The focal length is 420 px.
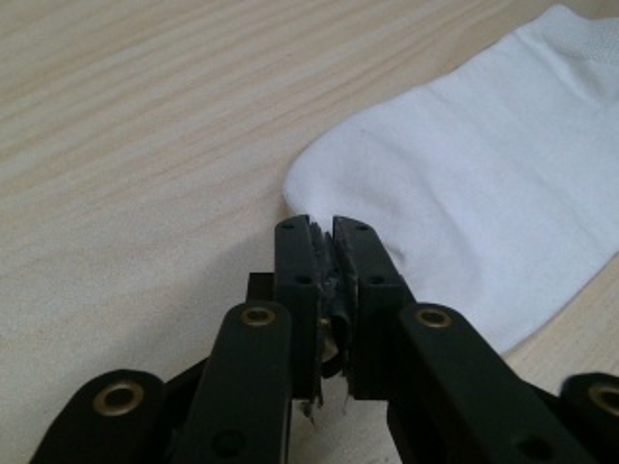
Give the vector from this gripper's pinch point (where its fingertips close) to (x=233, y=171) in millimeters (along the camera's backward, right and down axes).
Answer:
(-10, -26, -26)

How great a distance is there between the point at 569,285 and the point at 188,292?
0.112 m

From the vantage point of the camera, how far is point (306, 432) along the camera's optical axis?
3.89 inches

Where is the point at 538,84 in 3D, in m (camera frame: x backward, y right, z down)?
(-0.165, 0.088, -0.057)

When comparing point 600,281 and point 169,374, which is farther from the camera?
point 600,281

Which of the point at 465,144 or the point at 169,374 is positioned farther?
the point at 465,144

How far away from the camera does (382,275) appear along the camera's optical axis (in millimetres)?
76

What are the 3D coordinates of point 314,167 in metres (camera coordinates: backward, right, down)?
(-0.114, 0.001, -0.017)

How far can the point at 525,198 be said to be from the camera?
14.1 cm

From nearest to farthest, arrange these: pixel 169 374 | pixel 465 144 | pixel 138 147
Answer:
pixel 169 374 < pixel 138 147 < pixel 465 144

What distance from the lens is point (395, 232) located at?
10.7cm

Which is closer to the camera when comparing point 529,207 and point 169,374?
point 169,374

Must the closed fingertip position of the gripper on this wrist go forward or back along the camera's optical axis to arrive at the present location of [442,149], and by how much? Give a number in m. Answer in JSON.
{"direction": "forward", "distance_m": 0.027}

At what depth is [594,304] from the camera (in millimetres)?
130

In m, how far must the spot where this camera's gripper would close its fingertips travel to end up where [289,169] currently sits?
0.030

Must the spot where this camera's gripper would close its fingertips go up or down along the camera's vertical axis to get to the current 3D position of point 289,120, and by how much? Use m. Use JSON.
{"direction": "up", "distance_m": 0.044}

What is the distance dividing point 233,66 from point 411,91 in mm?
62

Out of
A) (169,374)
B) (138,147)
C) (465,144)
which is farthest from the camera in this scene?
(465,144)

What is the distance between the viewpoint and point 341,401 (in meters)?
0.100

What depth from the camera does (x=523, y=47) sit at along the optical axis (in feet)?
0.564

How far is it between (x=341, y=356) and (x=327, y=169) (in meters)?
0.052

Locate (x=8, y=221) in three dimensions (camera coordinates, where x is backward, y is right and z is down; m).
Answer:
(-0.105, -0.079, -0.003)

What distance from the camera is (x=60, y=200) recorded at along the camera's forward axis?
0.110 m

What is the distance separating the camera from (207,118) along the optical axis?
130 millimetres

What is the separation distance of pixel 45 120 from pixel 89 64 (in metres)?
0.025

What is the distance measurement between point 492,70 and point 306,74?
0.073 m

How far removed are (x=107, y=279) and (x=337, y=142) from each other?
7.2cm
